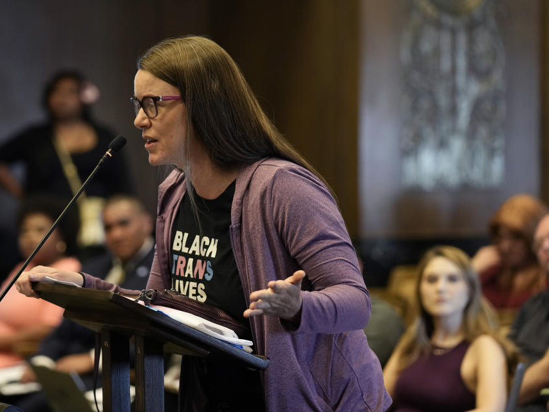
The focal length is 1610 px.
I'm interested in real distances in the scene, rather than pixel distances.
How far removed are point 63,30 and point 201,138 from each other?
911 cm

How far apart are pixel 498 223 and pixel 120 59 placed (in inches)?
199

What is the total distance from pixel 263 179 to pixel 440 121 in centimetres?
774

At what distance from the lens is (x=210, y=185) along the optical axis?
3.58 metres

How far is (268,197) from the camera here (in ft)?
10.8

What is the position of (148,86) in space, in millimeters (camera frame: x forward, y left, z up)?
(3432, 268, 254)

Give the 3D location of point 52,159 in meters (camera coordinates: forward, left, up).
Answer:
(10.54, 1.45, 0.30)

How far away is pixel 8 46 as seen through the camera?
11983 mm

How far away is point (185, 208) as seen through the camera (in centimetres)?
377

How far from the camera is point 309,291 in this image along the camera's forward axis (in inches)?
118

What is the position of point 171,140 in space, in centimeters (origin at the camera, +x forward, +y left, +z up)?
(346, 22, 14)

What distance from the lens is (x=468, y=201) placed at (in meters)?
11.2

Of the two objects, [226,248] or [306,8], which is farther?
[306,8]

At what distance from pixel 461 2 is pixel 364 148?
49.9 inches

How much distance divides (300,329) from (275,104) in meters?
8.96

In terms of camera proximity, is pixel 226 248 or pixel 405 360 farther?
pixel 405 360

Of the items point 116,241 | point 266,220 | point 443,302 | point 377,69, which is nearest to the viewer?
point 266,220

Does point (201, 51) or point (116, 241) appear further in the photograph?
point (116, 241)

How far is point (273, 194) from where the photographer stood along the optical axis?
3.29 m

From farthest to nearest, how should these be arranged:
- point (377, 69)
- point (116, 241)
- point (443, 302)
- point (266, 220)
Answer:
point (377, 69)
point (116, 241)
point (443, 302)
point (266, 220)

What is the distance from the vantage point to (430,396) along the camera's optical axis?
568 centimetres

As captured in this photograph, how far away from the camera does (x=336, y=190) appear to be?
35.3 feet

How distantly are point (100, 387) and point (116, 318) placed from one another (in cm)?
397
